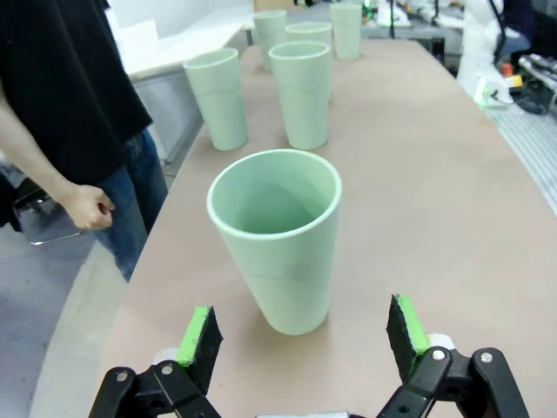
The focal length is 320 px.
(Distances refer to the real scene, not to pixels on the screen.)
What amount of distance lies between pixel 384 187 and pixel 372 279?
153 mm

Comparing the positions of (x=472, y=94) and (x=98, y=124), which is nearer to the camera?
(x=98, y=124)

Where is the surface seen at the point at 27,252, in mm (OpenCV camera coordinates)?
(-1873, 269, 1784)

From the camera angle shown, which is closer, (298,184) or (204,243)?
(298,184)

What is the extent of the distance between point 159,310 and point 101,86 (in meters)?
0.471

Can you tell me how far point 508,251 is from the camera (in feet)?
1.054

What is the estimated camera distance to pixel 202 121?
269.4 centimetres

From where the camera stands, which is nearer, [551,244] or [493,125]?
[551,244]

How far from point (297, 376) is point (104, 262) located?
1.730 m

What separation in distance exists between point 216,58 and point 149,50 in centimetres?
111.5

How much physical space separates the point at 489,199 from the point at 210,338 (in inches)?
16.78

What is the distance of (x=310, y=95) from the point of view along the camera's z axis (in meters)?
0.435

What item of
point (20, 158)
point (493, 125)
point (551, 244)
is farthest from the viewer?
point (493, 125)

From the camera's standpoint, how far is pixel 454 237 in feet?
1.150

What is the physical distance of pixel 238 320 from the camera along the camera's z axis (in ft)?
1.026

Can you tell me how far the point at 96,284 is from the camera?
1533 millimetres

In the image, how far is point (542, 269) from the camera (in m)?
0.292

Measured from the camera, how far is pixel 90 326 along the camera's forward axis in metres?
1.343

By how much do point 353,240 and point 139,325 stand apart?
10.55 inches

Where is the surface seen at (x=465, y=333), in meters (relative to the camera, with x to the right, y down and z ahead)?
(0.186, 0.118, 0.265)

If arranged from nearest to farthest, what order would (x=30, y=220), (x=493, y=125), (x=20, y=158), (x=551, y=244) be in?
(x=551, y=244)
(x=20, y=158)
(x=493, y=125)
(x=30, y=220)

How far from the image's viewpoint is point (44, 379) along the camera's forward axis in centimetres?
111.8

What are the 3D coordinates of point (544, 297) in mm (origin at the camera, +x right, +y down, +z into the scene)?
(308, 95, 267)
